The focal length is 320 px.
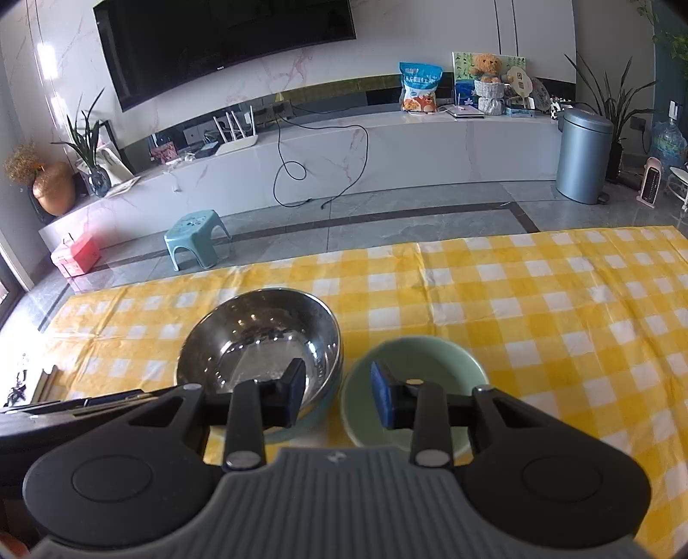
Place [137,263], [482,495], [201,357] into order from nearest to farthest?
[482,495], [201,357], [137,263]

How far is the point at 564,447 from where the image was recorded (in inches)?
2.05

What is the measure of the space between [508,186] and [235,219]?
3.995ft

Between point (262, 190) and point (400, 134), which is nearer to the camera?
point (400, 134)

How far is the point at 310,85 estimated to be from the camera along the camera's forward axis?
1245 millimetres

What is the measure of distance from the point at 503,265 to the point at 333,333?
0.224 meters

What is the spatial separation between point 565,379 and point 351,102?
57.06 inches

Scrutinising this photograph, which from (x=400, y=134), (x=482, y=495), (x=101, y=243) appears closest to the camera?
(x=482, y=495)

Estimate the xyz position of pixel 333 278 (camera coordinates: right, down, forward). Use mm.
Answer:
(-6, -13, 357)

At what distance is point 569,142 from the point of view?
3.211 ft

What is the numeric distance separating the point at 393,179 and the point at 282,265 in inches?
41.03

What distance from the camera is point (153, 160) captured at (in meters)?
1.466

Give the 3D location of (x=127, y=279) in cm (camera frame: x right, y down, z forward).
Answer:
(-95.0, -4.8, 122.5)

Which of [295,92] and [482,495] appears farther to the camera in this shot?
[295,92]

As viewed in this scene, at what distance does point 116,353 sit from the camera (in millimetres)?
324

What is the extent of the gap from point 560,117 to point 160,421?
1.552m

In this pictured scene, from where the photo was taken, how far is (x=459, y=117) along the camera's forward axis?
1130 mm

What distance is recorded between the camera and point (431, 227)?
1.088 m

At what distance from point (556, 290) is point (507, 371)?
0.402 ft

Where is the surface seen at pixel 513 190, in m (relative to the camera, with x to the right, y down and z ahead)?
(0.755, -0.432, 1.205)

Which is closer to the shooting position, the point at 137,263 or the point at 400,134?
the point at 400,134

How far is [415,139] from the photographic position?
1.169 metres

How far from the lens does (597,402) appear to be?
18.8 centimetres
